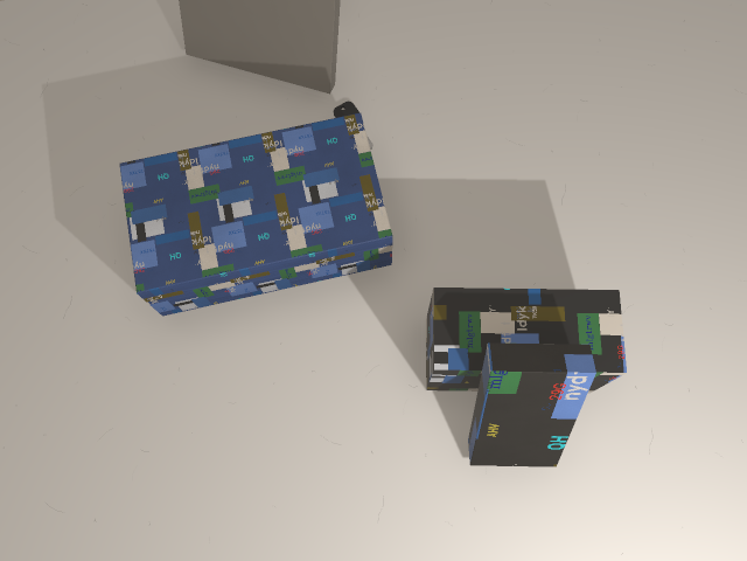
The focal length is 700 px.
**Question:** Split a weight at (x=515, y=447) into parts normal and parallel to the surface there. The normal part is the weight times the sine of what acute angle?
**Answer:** 23°.

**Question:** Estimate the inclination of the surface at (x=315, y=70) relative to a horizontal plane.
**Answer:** 70°.

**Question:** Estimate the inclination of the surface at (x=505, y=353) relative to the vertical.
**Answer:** 67°.

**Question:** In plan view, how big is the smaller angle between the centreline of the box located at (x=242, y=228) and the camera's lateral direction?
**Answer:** 13°.

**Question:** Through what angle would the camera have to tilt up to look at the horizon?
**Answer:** 72°.

